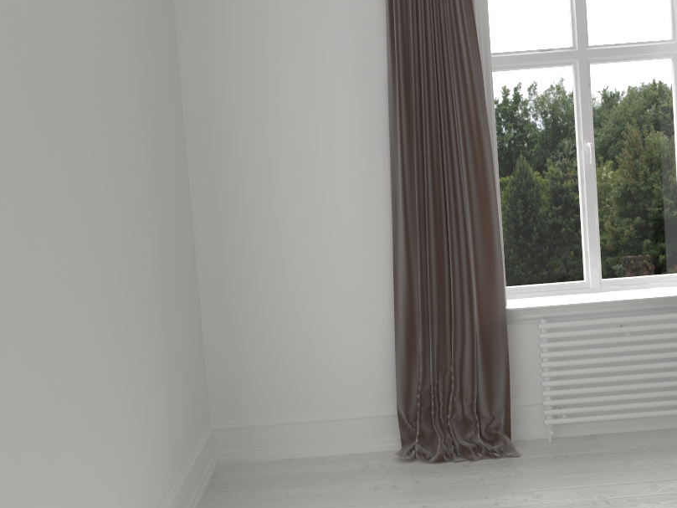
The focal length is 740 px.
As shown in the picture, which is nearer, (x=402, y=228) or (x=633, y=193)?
(x=402, y=228)

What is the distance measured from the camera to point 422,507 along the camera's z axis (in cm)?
294

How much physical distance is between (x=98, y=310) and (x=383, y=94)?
205cm

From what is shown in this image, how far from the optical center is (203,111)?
12.0 feet

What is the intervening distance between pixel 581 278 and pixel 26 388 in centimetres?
321

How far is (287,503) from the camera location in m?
3.09

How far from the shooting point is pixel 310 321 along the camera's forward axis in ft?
12.2

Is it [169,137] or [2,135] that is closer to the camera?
[2,135]

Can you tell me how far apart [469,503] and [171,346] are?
1350 mm

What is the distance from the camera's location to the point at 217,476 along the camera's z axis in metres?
3.51

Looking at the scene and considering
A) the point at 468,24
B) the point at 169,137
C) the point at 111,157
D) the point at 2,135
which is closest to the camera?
the point at 2,135

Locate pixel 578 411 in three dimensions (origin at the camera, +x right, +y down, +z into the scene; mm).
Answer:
(1178, 772, 3629)

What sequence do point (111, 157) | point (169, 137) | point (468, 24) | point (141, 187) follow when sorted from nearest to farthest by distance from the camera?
point (111, 157) < point (141, 187) < point (169, 137) < point (468, 24)

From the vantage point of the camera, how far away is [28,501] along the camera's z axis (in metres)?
1.52

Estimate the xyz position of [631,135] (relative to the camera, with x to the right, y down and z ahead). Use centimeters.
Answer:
(159, -64, 405)

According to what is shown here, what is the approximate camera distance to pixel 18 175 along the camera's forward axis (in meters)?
1.62

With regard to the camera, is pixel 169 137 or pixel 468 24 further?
pixel 468 24

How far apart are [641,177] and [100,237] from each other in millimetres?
3045

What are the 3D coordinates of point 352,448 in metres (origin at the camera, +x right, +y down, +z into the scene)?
(0.07, 0.98, 3.71)

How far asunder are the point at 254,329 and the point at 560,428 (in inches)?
63.7

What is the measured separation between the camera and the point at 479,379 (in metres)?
3.60

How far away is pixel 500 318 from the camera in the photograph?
11.7 feet

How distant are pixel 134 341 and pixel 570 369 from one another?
2274mm
